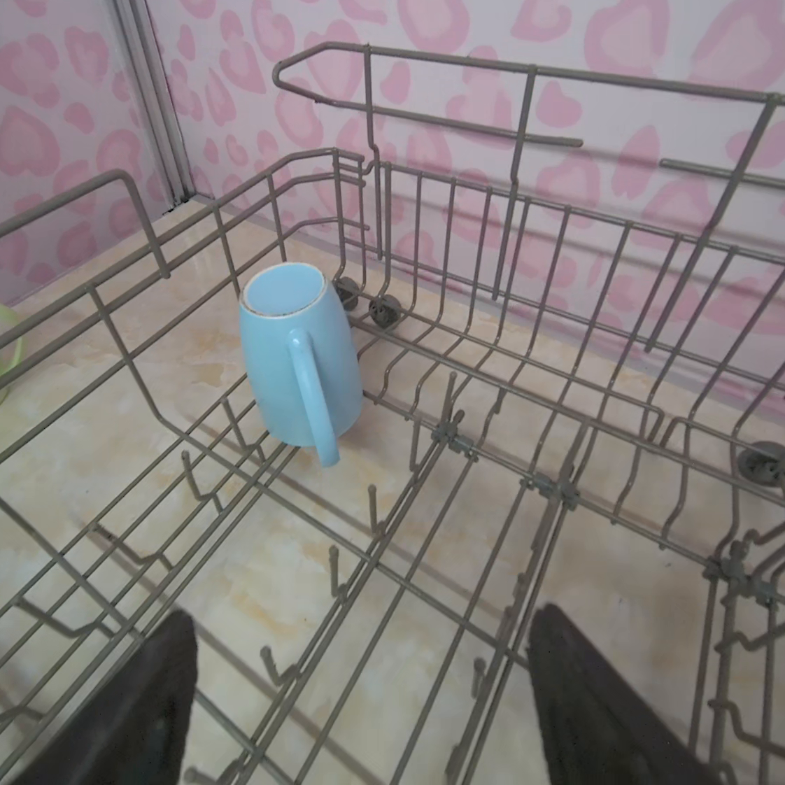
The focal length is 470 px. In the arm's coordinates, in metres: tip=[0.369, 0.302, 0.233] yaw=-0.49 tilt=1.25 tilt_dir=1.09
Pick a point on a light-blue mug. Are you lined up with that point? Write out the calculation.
Light-blue mug: at (298, 345)
Where the gripper would land if lowered vertically: (372, 783)
Gap right in the picture: about -0.036 m
Gap up in the picture: about 0.179 m
Picture right, in the arm's axes = (cos(yaw), sin(yaw)) = (cos(-0.49), sin(-0.49)) = (0.882, -0.471)
Picture up, in the arm's axes = (-sin(yaw), cos(yaw)) = (0.471, 0.882)
Move = gap right * picture right + gap up * picture up = -0.036 * (0.882, -0.471) + 0.179 * (0.471, 0.882) = (0.053, 0.175) m
New position = tip + move = (0.369, 0.302) + (0.053, 0.175) = (0.422, 0.477) m
Length of the move = sqrt(0.053^2 + 0.175^2) = 0.183 m
Lined up (within 0.02 m)? 0.183 >= 0.02, so no
